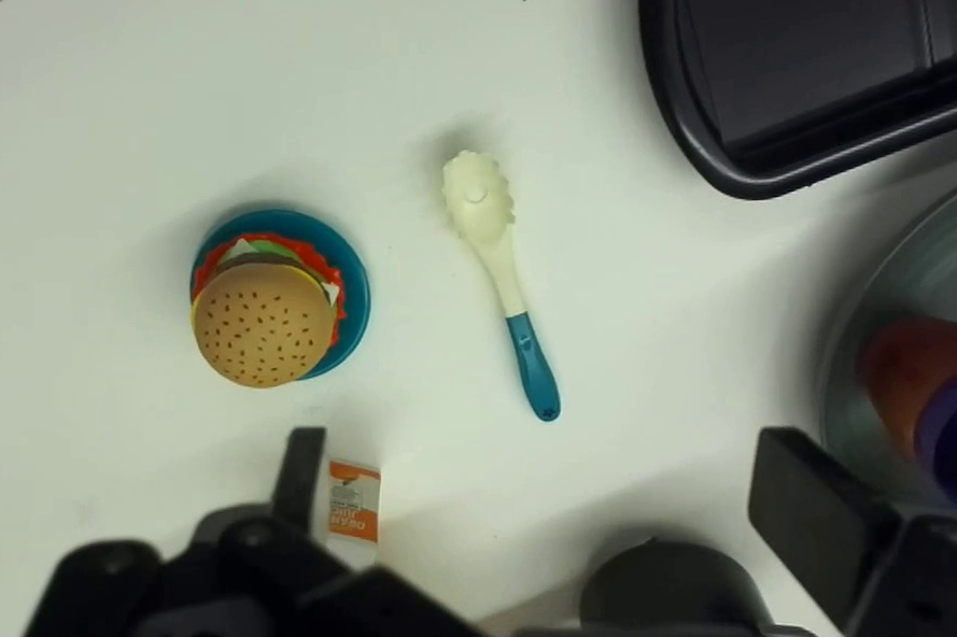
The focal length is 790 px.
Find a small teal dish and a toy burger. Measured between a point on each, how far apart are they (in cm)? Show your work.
Small teal dish: pixel (282, 223), depth ~ 41.5 cm
Toy burger: pixel (278, 279), depth ~ 37.7 cm
Difference in the image plane ~ 3.3 cm
Depth difference = 41.5 - 37.7 = 3.8 cm
Distance = sqrt(difference in the image plane**2 + depth difference**2) = sqrt(3.3**2 + 3.8**2) = 5.0 cm
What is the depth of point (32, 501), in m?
0.503
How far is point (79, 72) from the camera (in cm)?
40.0
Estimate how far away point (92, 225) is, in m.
0.431
